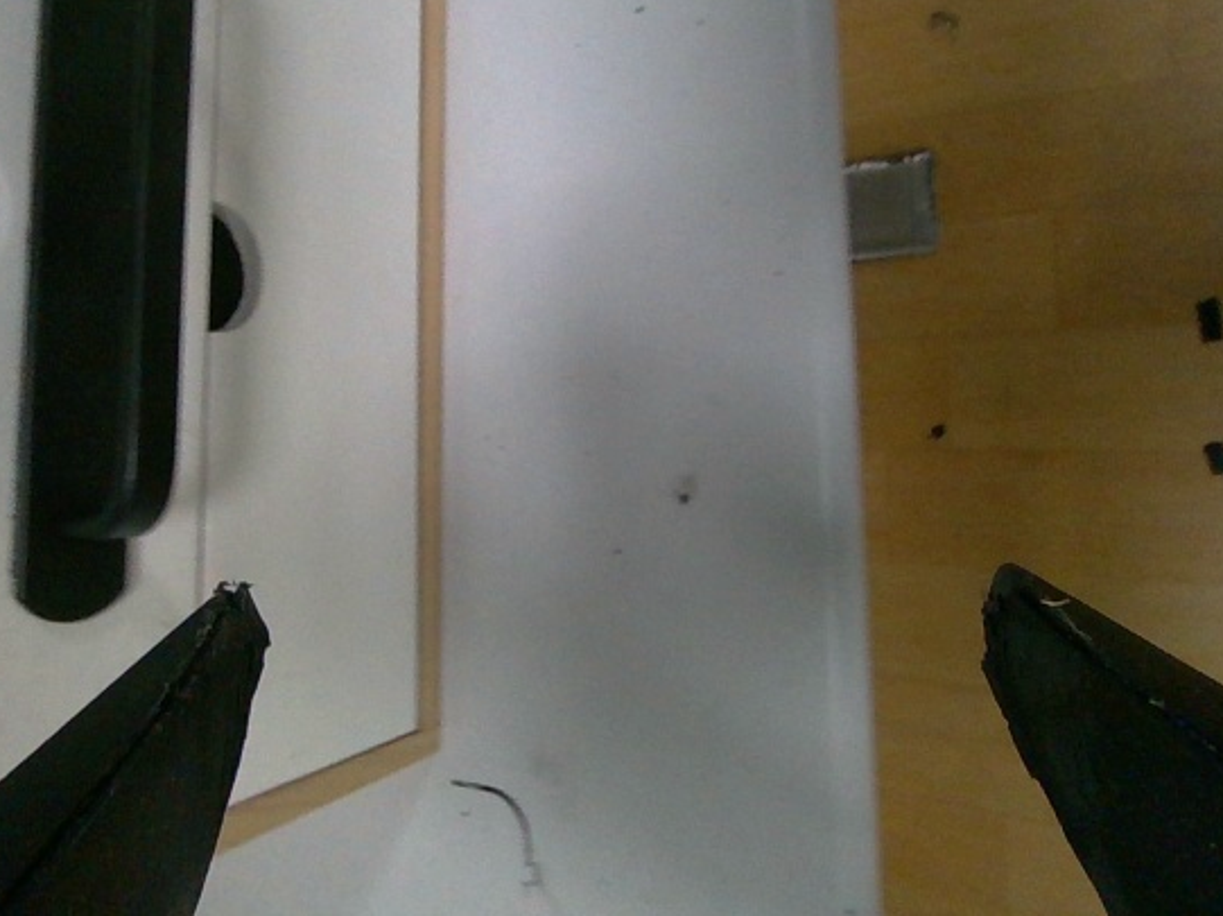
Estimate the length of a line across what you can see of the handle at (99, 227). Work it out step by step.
Real size ≈ 4.1 cm
Endpoints: (29, 224), (185, 231)
Size in the image = √((185 - 29)² + (231 - 224)²) = 156 px
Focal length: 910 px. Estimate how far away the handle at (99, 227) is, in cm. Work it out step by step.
Depth = focal length × real size / size in the image = 910 × 4.1 / 156 = 23.9 cm
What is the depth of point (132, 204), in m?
0.22
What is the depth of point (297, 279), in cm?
30.6
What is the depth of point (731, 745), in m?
0.30
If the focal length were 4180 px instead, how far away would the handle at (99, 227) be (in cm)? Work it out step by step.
Depth = focal length × real size / size in the image = 4180 × 4.1 / 156 = 109.9 cm
